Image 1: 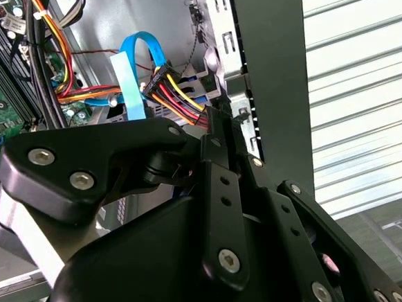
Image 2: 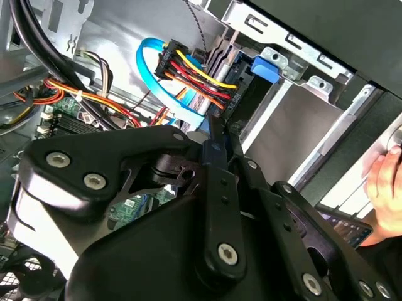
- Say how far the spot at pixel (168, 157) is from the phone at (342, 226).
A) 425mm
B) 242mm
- A
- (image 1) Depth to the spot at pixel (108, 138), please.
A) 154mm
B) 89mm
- B
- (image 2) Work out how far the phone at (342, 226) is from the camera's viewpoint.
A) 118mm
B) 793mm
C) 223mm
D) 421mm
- D
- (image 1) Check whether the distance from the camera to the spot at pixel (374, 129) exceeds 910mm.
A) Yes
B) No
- B
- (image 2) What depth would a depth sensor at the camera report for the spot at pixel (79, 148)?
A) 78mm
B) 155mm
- A
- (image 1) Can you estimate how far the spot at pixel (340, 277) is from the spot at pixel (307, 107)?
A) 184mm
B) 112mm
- B
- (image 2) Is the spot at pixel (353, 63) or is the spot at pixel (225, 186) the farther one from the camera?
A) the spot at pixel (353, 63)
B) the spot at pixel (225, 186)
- A
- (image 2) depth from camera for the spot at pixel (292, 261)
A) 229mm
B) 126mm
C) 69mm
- C
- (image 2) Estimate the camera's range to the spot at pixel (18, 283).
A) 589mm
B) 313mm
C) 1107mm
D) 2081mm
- B
